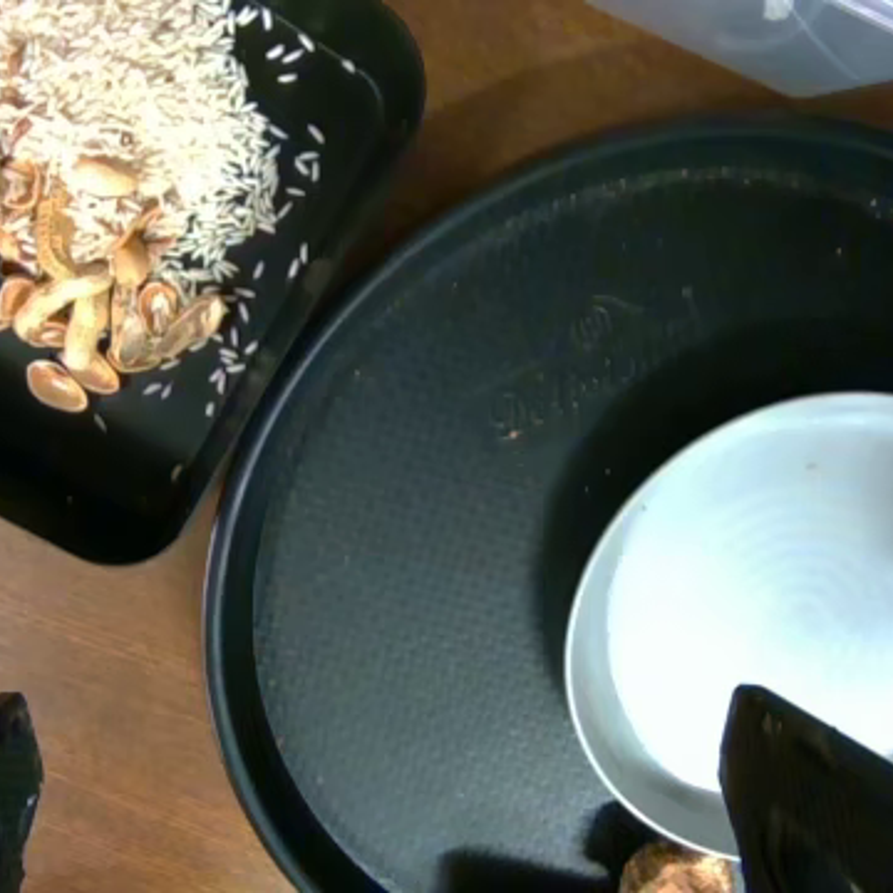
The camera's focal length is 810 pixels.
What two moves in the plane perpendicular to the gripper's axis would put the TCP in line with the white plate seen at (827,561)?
right: 169mm and down: 102mm

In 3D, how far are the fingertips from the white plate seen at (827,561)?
about 272mm

